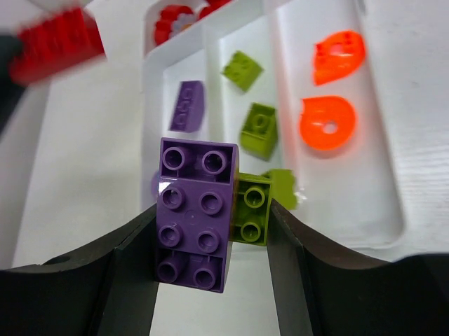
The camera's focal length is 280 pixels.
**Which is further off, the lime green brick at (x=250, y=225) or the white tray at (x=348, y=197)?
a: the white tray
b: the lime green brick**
a

